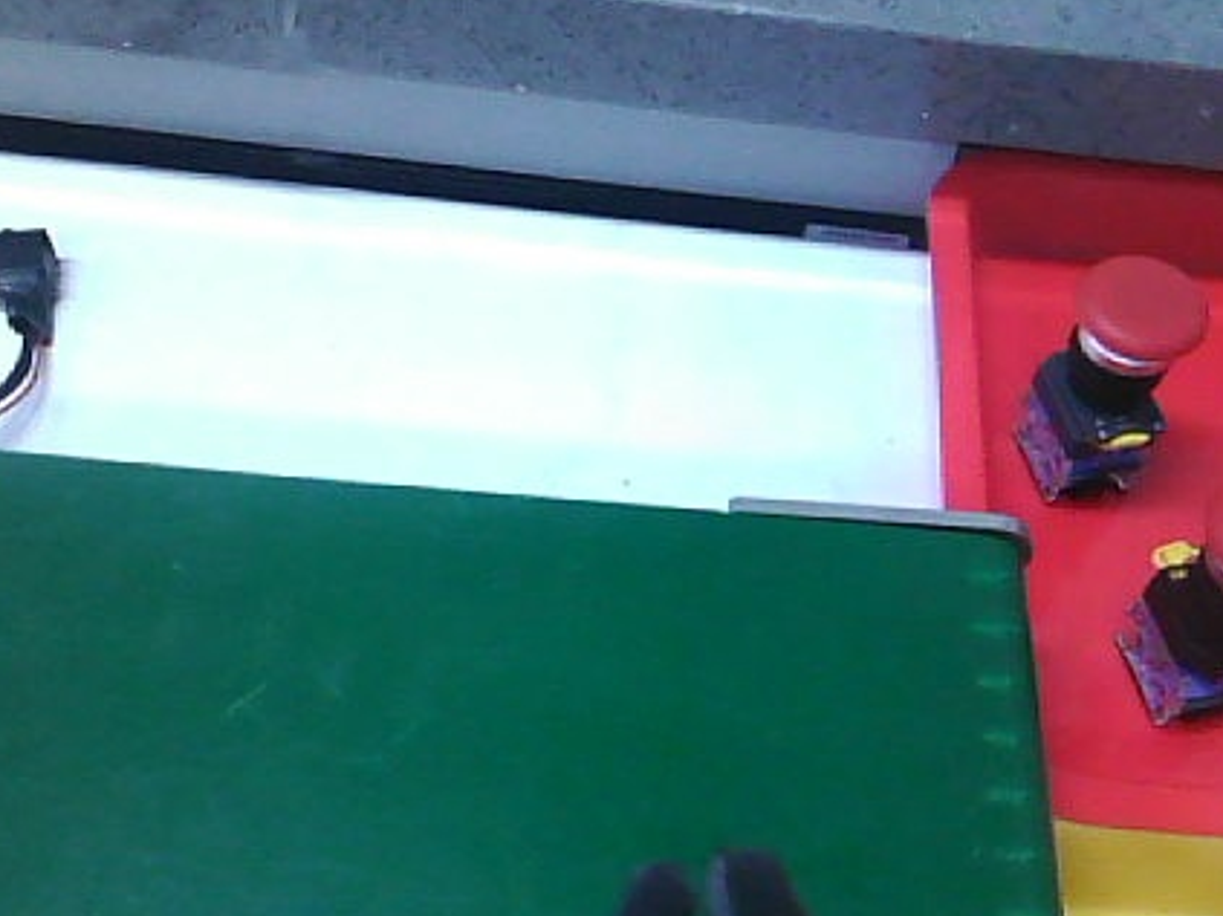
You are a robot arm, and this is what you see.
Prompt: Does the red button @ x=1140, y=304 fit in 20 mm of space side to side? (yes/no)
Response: No.

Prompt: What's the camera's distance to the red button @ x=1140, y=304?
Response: 16.0 in.

